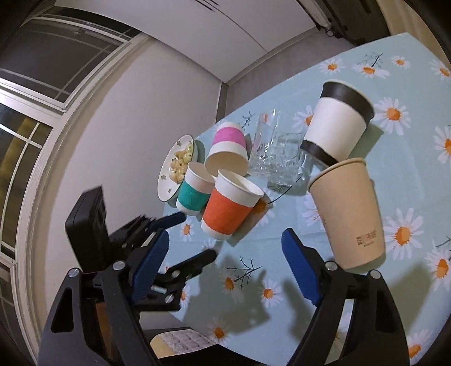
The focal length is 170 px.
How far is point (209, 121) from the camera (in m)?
1.191
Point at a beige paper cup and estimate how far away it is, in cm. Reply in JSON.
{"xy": [342, 192], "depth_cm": 11.9}
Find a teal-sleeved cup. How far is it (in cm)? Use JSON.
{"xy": [196, 188], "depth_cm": 31.2}
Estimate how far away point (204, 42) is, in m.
1.021
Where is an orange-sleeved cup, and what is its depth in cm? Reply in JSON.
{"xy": [234, 196], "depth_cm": 22.6}
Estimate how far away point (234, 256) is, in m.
0.262
